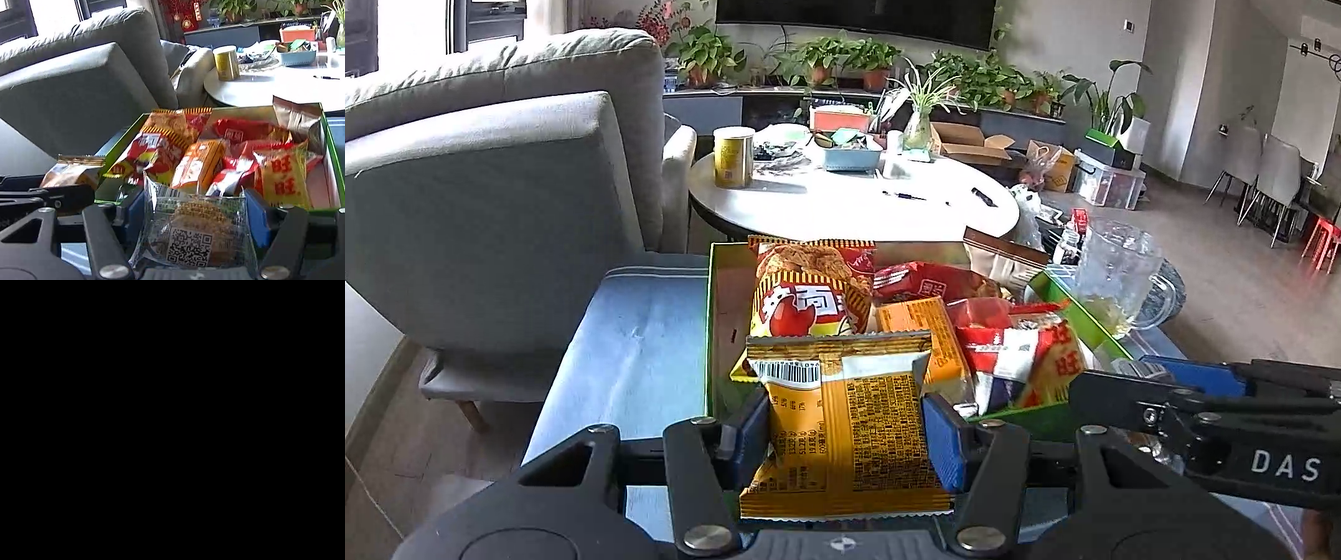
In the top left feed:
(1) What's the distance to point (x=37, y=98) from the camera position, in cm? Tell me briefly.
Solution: It's roughly 69.0 centimetres from the lens.
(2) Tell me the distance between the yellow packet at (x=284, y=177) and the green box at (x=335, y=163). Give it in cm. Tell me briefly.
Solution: 6.1 centimetres or so.
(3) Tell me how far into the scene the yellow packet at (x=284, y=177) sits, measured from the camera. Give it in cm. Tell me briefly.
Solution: I'd say 22.9 centimetres.
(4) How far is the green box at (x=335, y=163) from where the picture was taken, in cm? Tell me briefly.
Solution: About 23.7 centimetres.
